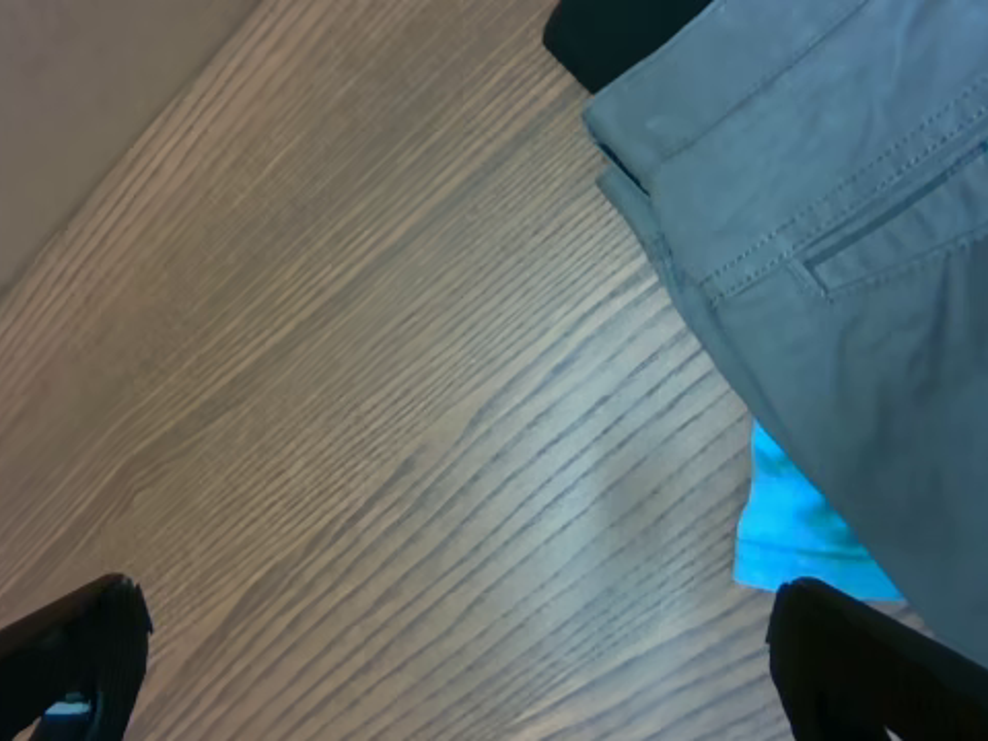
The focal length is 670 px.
Estimate the straight-line distance from the gripper tips to the stitched pocket slit near (896, 229).
(A) 0.21m
(B) 0.15m
(C) 0.30m
(D) 0.43m
A
Camera-to-black garment near (618, 31) range?
(A) 0.28m
(B) 0.18m
A
Q: how far are the fingertips from the bright blue cloth near (793, 538)?
(A) 0.39m
(B) 0.20m
B
In the direction the gripper is pointing, how far off is the grey shorts near (916, 270)?
(A) 0.07m
(B) 0.14m
B
gripper to the grey shorts near (916, 270): go left or go right?
(A) right
(B) left
A
From the end effector's own viewpoint, up or down to point at the black garment near (618, 31)?
(A) down
(B) up
B
Is the black garment near (618, 31) to the gripper's left or to its right?
(A) left
(B) right
B
